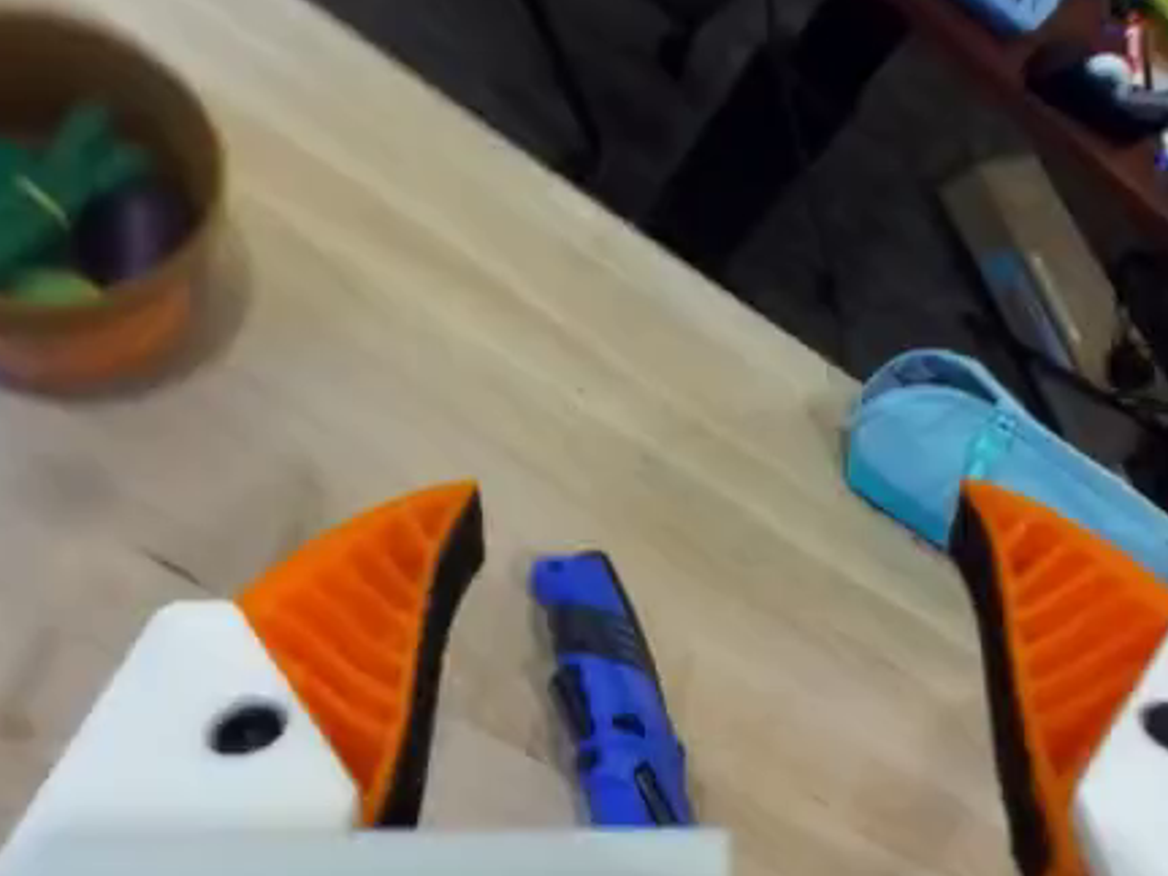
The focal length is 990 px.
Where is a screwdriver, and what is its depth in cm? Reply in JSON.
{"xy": [605, 695], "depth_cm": 48.4}
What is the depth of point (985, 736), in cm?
61.9
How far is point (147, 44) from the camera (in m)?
0.545
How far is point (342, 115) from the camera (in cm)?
58.3
